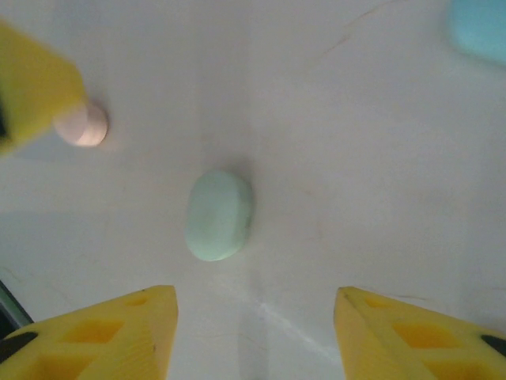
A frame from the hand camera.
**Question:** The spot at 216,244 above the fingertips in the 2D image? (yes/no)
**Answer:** Yes.

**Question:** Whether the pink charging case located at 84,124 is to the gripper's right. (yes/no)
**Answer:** no

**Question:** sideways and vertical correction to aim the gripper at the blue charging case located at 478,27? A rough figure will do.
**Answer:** In the plane perpendicular to the gripper's axis, the tool must move to align with the blue charging case located at 478,27 by 100 millimeters to the right and 75 millimeters up.

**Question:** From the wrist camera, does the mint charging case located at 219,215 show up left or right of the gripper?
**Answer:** The lateral correction needed for the mint charging case located at 219,215 is to the left.

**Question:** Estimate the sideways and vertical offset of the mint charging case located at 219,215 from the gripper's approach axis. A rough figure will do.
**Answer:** To center the mint charging case located at 219,215 on the tool axis, the gripper moves 24 millimeters to the left and 39 millimeters down.

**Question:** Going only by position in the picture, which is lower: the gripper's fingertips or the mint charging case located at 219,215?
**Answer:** The gripper's fingertips are lower in the picture.

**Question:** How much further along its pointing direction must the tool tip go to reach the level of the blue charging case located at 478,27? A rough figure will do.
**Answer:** Depth-wise, along the approach, the blue charging case located at 478,27 lies in front of the fingers by 89 millimeters.

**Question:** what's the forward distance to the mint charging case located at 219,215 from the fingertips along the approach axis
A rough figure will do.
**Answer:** Only counting the approach direction, the mint charging case located at 219,215 is forward of the fingertip plane by 113 millimeters.

